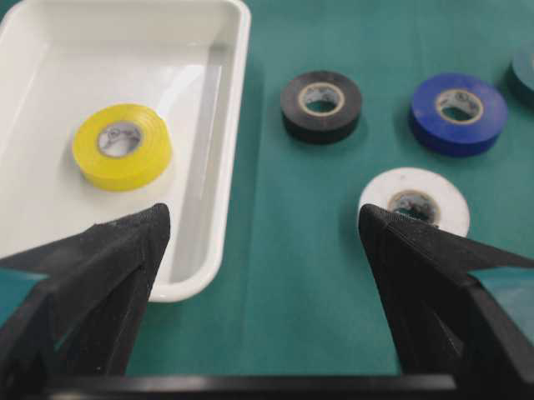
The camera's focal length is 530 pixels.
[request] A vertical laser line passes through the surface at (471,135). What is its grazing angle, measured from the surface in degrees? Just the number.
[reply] 89
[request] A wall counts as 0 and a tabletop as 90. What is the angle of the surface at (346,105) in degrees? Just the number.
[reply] 89
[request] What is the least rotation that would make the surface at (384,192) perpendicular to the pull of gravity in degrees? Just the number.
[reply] 2
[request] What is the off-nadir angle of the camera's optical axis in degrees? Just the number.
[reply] 32
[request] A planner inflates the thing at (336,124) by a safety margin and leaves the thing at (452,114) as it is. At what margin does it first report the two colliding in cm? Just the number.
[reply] 3.9
